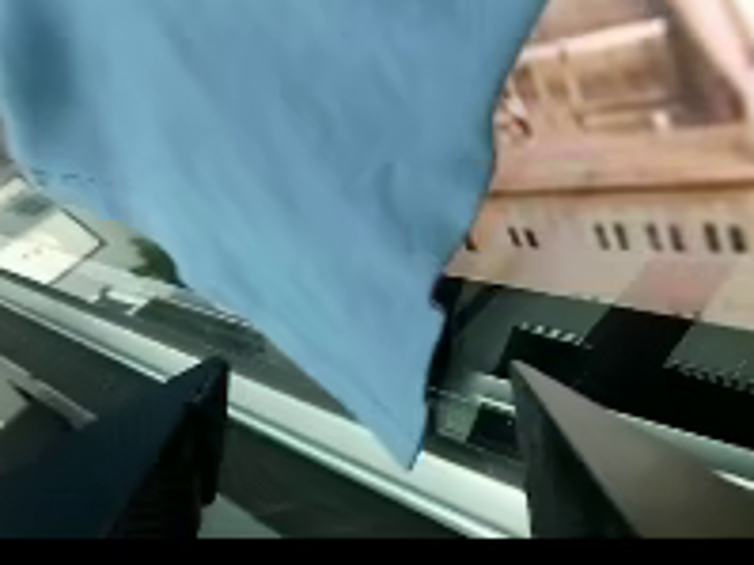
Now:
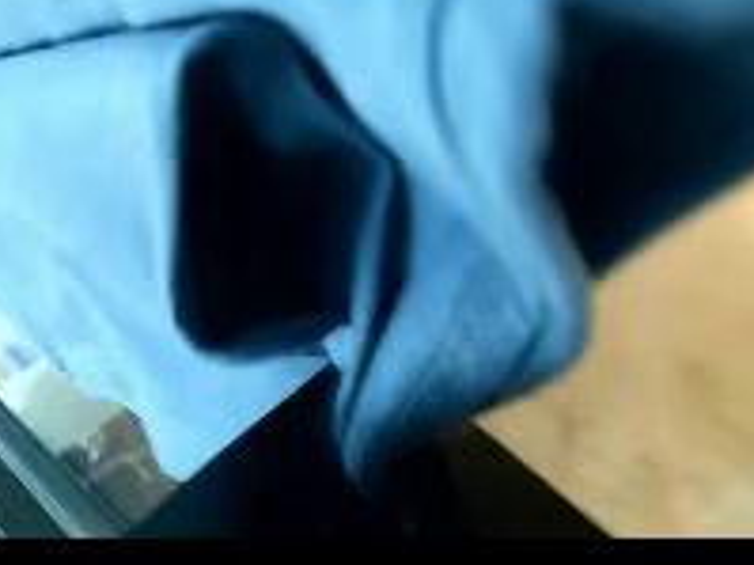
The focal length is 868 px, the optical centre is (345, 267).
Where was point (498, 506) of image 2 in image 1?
on the gripper
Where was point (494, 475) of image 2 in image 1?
on the gripper
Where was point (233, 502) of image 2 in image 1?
on the gripper
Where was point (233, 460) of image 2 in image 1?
on the gripper
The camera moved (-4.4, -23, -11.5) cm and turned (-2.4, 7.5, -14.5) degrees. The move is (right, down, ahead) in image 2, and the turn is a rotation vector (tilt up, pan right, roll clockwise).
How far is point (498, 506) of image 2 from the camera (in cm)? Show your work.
Match in image 1: it moves with the camera, so can't triangulate
Depth by eye ≈ 10.6 cm
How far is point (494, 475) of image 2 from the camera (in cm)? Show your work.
Match in image 1: it moves with the camera, so can't triangulate
Depth by eye ≈ 11.5 cm
